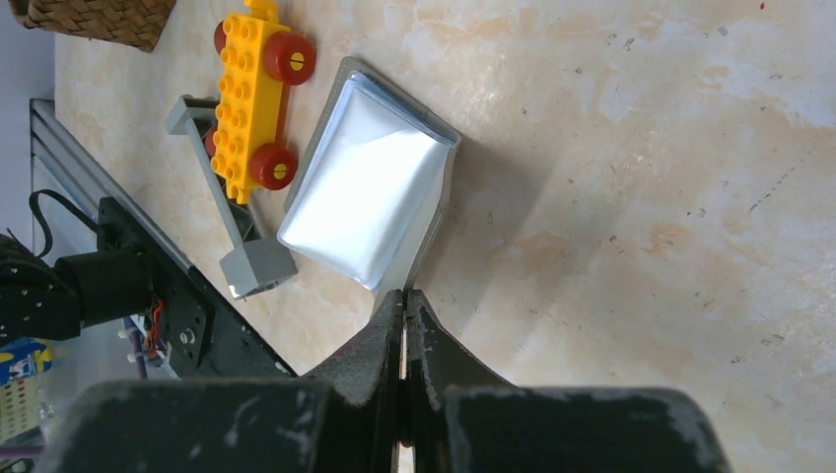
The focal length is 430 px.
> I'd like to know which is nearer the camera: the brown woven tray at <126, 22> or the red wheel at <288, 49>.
The red wheel
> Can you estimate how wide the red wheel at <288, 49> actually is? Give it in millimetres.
Approximately 28 mm
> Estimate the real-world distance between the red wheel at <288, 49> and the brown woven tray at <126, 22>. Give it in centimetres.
Approximately 17.0 cm
